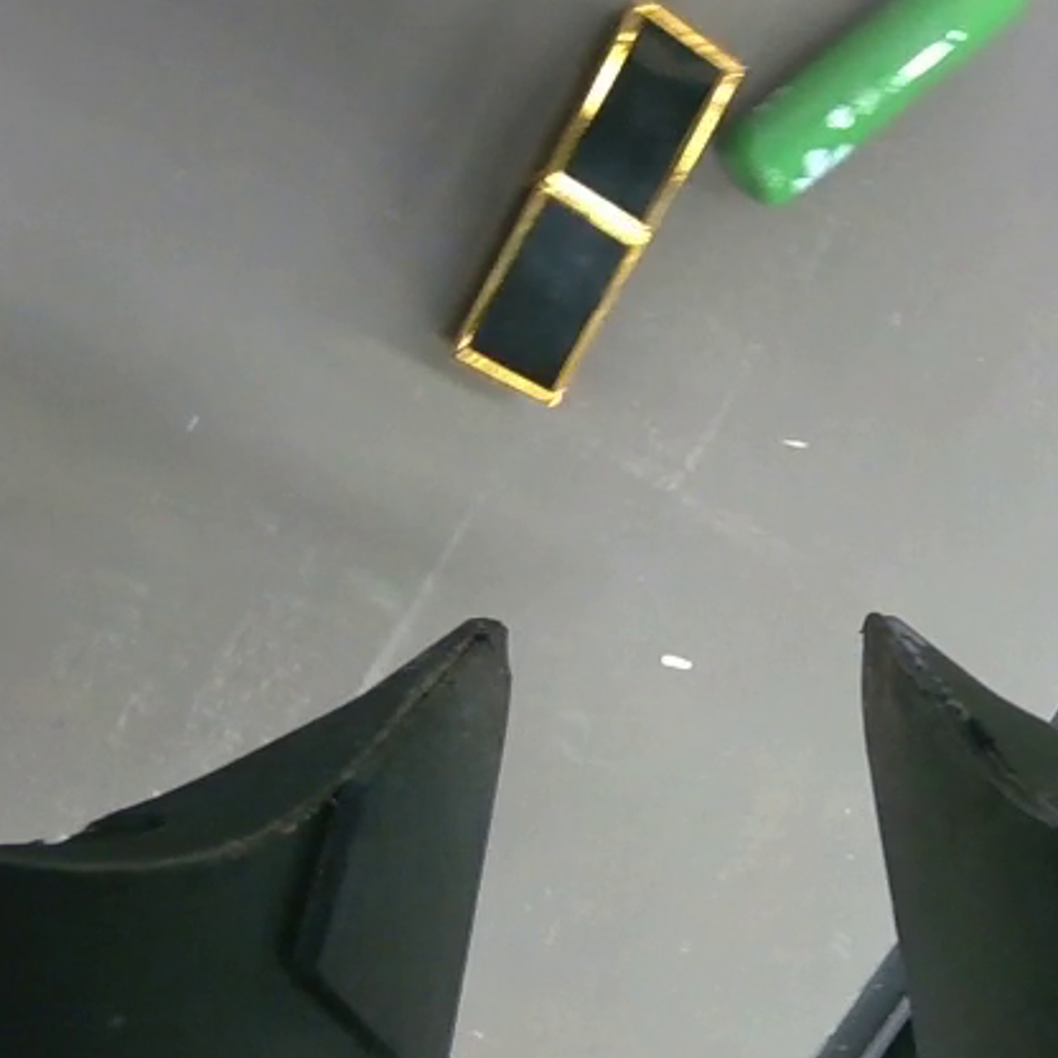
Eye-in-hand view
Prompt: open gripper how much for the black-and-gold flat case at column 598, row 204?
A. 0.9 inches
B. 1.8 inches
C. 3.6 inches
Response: A. 0.9 inches

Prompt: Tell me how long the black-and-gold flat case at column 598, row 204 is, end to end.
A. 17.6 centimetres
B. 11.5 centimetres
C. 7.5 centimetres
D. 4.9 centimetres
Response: C. 7.5 centimetres

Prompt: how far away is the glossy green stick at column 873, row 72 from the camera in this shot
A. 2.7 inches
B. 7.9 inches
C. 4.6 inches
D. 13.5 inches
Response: B. 7.9 inches

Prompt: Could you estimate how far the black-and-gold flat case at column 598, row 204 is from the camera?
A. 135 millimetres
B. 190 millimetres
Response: B. 190 millimetres

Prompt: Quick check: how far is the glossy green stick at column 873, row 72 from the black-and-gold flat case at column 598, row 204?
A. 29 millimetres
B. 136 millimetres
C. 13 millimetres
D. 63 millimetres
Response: D. 63 millimetres

